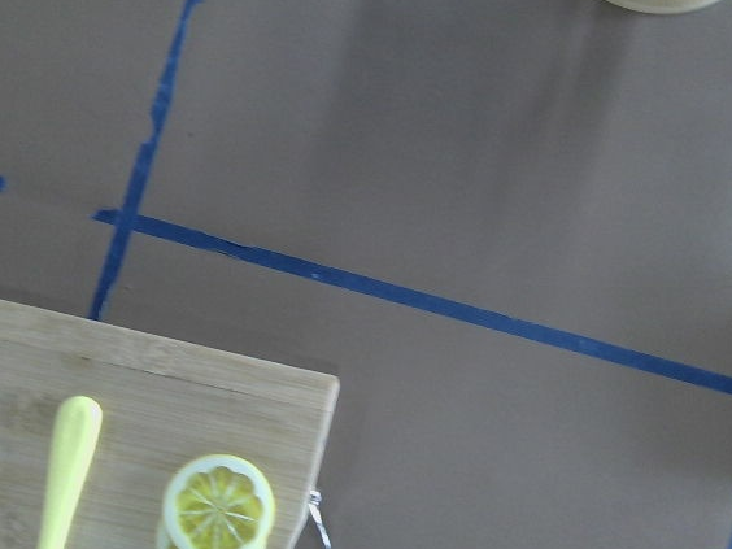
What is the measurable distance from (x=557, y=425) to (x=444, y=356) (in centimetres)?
7.9

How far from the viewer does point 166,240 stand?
345mm

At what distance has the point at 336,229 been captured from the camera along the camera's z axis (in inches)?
13.82

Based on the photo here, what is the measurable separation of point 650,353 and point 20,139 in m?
0.390

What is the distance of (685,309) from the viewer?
1.191 feet

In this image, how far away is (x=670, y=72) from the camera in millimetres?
365

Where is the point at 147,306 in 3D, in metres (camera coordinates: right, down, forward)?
(-0.126, 0.019, 0.344)

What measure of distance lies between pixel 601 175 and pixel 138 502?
0.324m

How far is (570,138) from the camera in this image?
36.0 centimetres

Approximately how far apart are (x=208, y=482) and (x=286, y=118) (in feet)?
0.685

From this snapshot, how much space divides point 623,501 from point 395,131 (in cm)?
25.8

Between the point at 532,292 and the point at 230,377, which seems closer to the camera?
the point at 230,377

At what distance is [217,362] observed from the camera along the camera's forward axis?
0.330 meters

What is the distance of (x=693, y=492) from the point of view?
361mm

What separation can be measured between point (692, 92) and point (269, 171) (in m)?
0.257

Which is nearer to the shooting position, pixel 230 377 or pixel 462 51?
pixel 230 377

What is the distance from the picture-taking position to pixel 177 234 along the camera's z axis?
1.134ft

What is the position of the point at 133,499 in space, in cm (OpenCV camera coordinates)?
(-12.8, 12.3, 32.4)

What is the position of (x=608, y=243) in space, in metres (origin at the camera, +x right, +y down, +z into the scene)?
(0.144, -0.018, 0.361)

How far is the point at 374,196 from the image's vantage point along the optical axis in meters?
0.353
